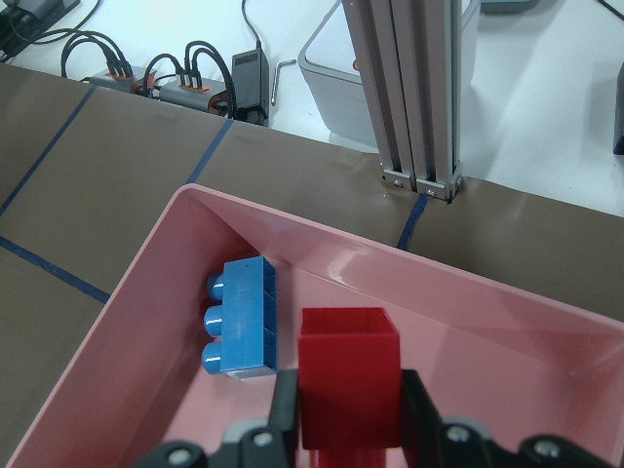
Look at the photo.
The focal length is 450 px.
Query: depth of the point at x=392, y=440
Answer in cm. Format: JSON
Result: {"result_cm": 14.5}
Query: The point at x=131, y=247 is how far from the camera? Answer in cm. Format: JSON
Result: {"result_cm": 48.3}
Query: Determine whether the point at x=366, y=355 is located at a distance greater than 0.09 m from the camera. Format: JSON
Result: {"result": true}
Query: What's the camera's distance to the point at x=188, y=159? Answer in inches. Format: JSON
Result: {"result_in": 20.3}
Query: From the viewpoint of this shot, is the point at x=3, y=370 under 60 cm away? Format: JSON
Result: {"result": true}
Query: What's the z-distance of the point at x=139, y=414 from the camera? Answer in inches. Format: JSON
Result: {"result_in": 15.2}
